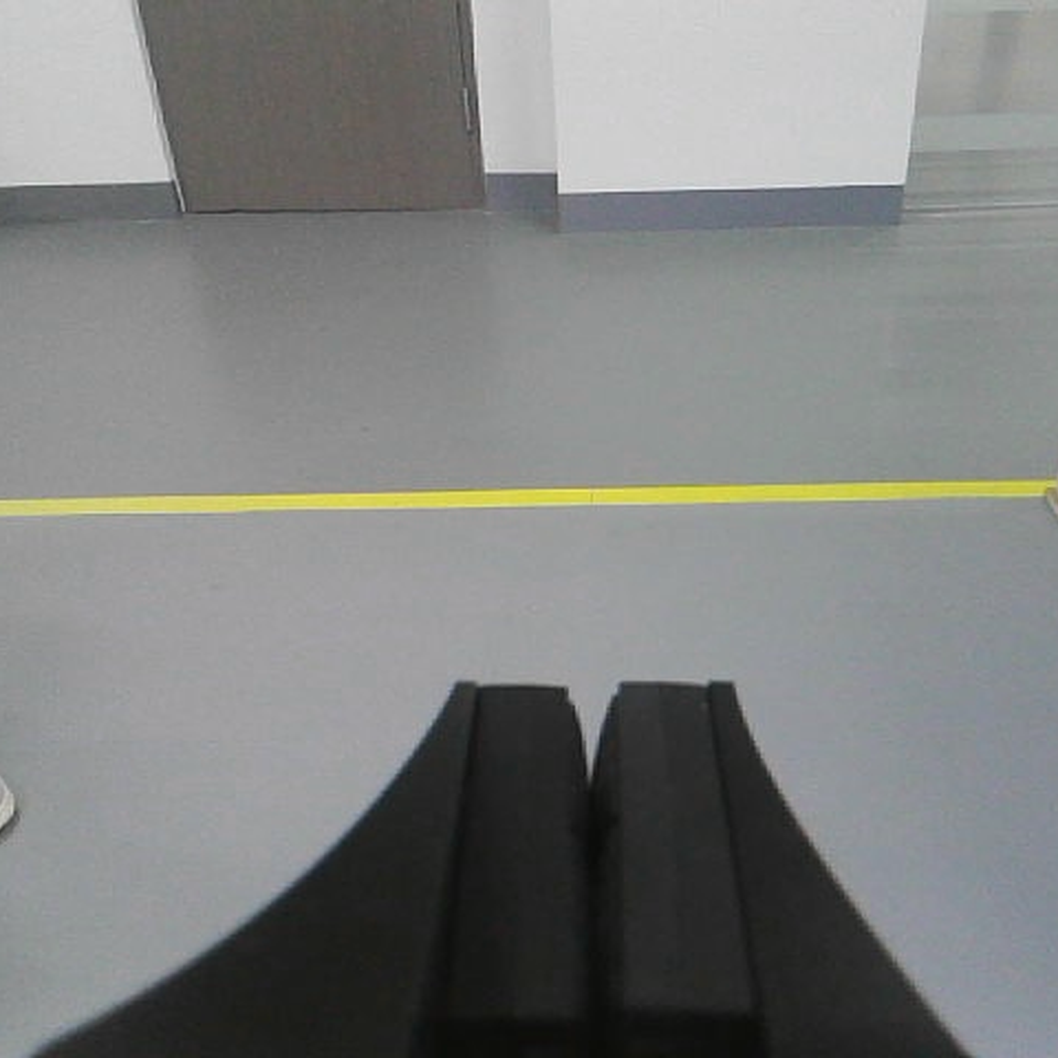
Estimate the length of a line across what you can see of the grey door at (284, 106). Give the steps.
Physical size ~ 90.7 cm
Edge pixels: (159, 106), (477, 106)
Apparent size = 477 - 159 = 318 px
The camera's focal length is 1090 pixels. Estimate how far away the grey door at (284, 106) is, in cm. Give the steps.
Depth = focal length * physical size / apparent size = 1090 * 90.7 / 318 = 310.9 cm
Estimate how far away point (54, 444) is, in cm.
207.3
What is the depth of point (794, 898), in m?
0.10
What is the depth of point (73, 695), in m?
1.46
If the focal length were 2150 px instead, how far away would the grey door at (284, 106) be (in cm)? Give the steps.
Depth = focal length * physical size / apparent size = 2150 * 90.7 / 318 = 613.2 cm
